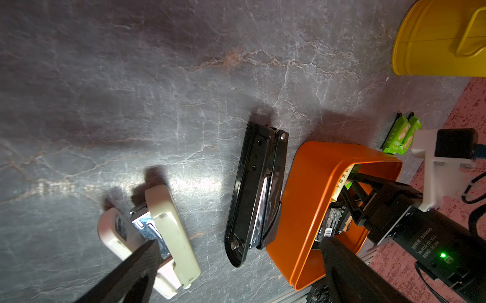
Starting a slow upward pan at the bottom of the picture, which would a viewer see before the other: the green packet at (405, 143) or the long black metal stapler? the long black metal stapler
Suppose a depth sensor's output is colored so far things are bright and near things are dark. Which of the long black metal stapler or the green packet at (405, 143) shows up darker? the long black metal stapler
Of the green packet at (405, 143) or the long black metal stapler, which one would someone be wrong to call the one on the left in this photo? the green packet
Would turning the camera right swing it toward or away from the yellow pen bucket at (439, 46)? toward
Is the x-value of the long black metal stapler larger than that of the green packet at (405, 143) in the image? no
If you stood behind the camera looking the way it points, which hand would be on the side of the yellow pen bucket at (439, 46): right or left? right
